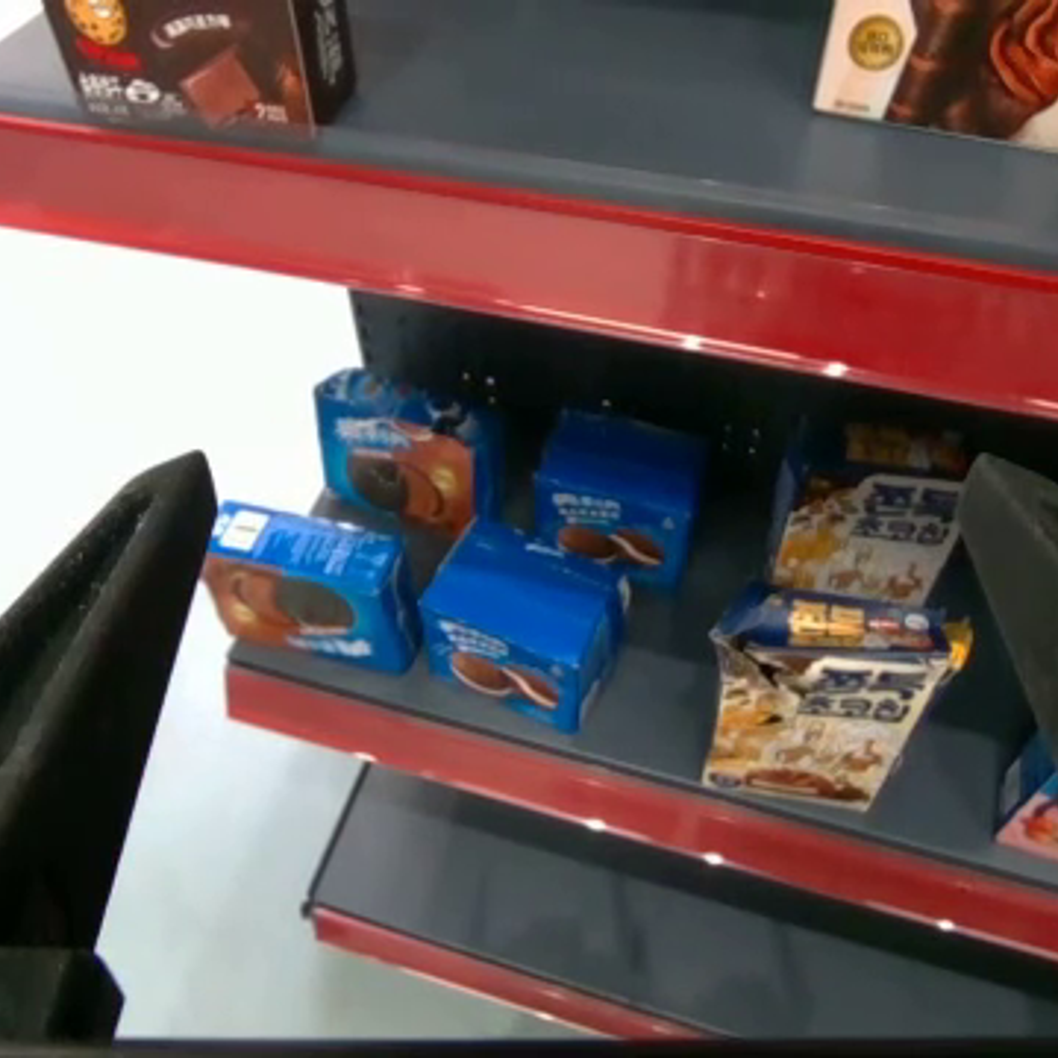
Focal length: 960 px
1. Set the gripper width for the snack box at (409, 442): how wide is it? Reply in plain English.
About 97 millimetres across.
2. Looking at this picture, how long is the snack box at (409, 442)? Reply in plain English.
141 millimetres, roughly.
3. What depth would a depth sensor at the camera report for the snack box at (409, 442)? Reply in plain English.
It's about 681 millimetres away.
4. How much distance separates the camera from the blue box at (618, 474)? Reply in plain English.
It's roughly 660 millimetres from the lens.
